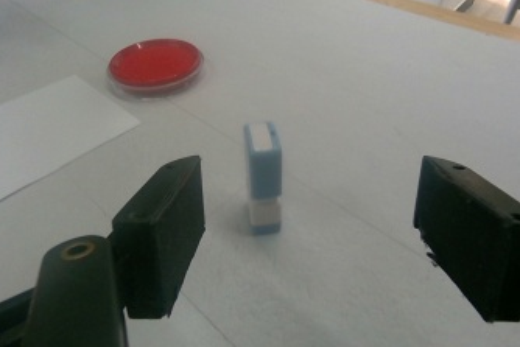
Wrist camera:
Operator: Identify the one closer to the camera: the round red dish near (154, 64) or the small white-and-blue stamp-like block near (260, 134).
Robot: the small white-and-blue stamp-like block
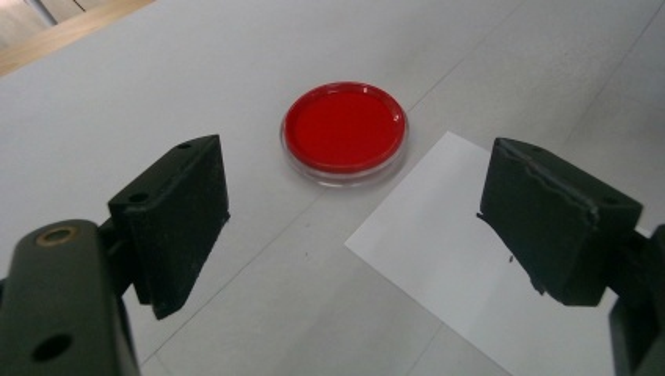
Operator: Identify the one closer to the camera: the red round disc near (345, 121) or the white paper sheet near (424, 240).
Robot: the white paper sheet
